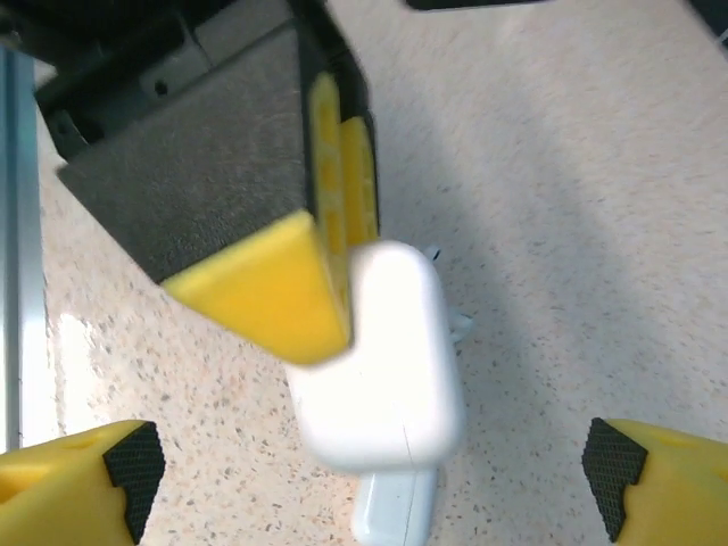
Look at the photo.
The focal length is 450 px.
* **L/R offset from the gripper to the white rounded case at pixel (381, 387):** 0.2 cm right
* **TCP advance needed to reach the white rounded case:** 1.5 cm
